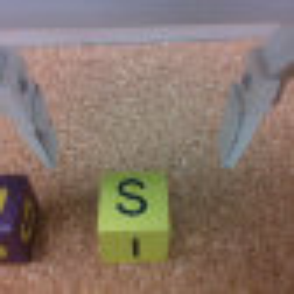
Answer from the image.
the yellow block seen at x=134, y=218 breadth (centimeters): 3
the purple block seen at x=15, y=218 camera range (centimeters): 17
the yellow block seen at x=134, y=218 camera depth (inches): 7
